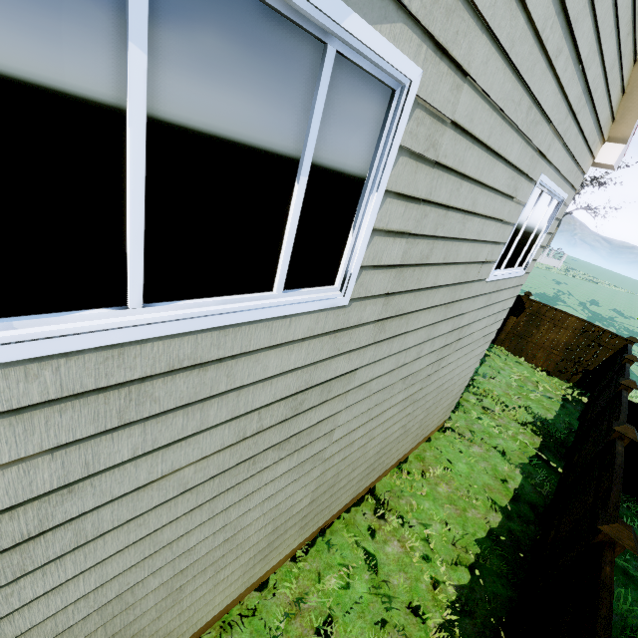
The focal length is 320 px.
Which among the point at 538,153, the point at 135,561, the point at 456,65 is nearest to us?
the point at 456,65

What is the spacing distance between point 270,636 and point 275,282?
424cm

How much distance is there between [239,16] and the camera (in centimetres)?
109

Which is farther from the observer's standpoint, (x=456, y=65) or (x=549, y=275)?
(x=549, y=275)

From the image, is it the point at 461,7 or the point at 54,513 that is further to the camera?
the point at 461,7

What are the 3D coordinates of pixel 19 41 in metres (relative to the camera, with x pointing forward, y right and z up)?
(0.80, -0.75, 0.70)

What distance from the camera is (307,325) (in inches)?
82.5

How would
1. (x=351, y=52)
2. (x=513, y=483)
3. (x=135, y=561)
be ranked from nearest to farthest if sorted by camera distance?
1. (x=351, y=52)
2. (x=135, y=561)
3. (x=513, y=483)

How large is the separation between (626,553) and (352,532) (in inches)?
212

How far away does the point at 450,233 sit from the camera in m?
2.88

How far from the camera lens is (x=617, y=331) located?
76.1 ft

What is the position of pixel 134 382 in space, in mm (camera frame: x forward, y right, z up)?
(1434, -831, -284)

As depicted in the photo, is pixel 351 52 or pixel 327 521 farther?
pixel 327 521

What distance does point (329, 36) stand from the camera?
4.28 ft

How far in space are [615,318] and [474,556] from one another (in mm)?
32119

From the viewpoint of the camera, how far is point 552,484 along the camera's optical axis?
278 inches

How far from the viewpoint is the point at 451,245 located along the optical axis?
3.05 m

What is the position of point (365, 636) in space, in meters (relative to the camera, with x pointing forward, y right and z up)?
(3.90, 0.57, -3.89)

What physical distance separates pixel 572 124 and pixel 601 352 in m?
11.0

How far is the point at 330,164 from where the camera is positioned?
166cm

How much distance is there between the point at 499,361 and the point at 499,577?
883 cm

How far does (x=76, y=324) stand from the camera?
1164mm

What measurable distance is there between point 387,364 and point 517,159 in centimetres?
240
